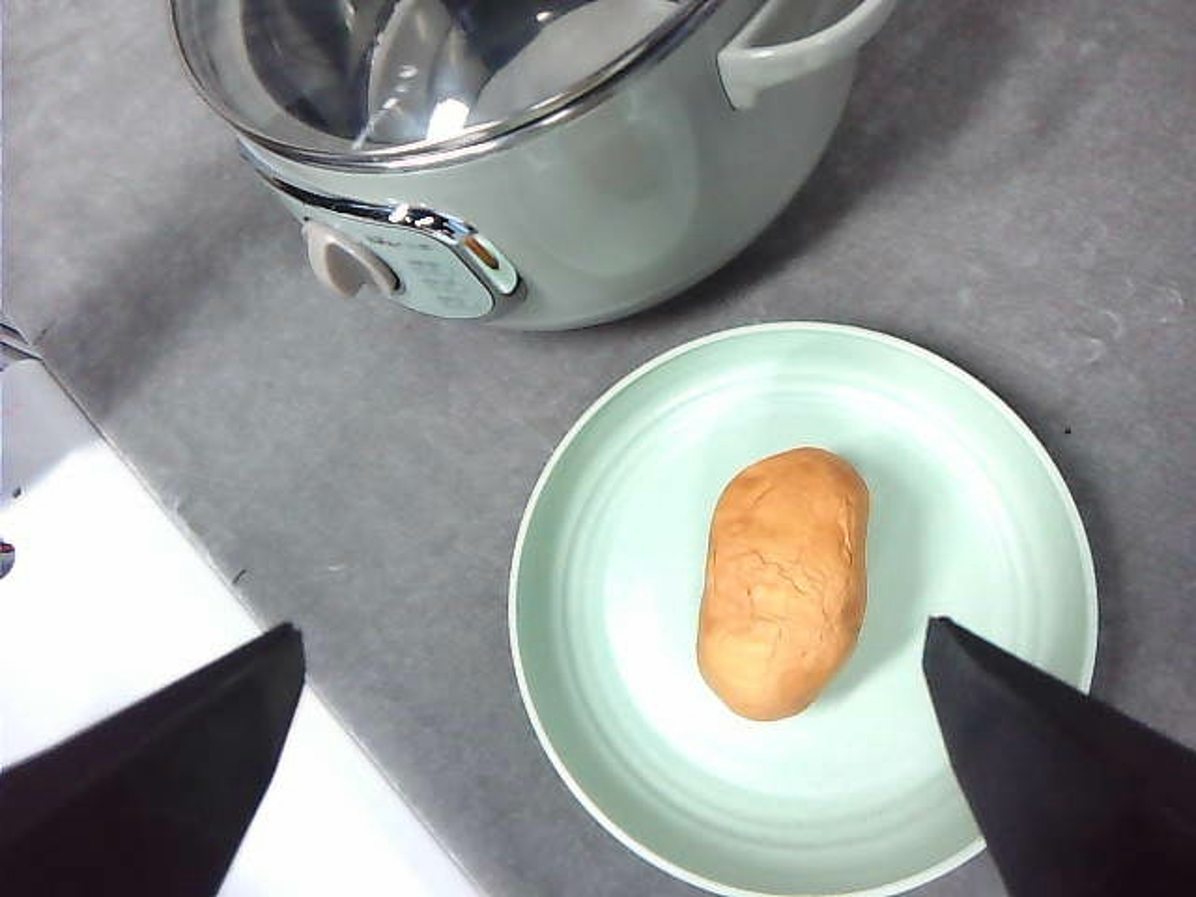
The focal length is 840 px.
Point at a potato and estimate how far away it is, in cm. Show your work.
Location: (787, 580)
Opposite edges: (769, 719), (802, 448)
Apparent span = √((802 − 769)² + (719 − 448)²) = 273 px
Actual span ≈ 8.7 cm
Depth = focal length × actual span ÷ apparent span = 840 × 8.7 ÷ 273 = 26.8 cm
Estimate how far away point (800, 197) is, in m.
0.36
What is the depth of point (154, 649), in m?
0.40
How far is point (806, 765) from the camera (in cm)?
29.5
